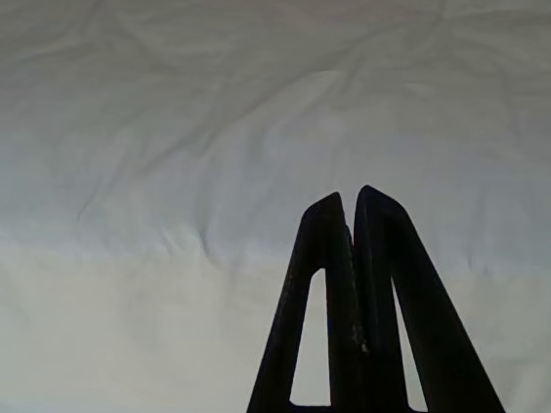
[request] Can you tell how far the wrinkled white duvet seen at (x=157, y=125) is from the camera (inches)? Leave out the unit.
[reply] 16.9
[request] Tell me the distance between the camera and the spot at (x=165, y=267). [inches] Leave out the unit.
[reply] 15.3
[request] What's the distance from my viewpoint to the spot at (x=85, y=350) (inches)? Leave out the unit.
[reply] 17.1
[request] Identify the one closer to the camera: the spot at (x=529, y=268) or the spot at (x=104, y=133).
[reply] spot at (x=529, y=268)
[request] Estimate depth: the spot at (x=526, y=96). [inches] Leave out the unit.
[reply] 17.0
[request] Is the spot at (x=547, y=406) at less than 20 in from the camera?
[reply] Yes
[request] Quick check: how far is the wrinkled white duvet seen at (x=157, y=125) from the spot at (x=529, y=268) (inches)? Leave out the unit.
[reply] 9.8
